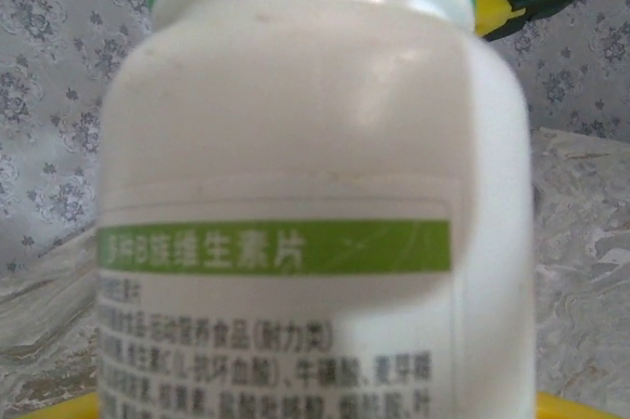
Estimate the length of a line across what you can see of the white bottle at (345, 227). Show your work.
Actual span ≈ 5.5 cm
Endpoints: (101, 227), (531, 227)
Span in pixels = 531 − 101 = 430 px
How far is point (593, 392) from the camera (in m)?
0.287
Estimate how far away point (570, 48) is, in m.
0.574
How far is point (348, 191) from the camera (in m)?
0.045
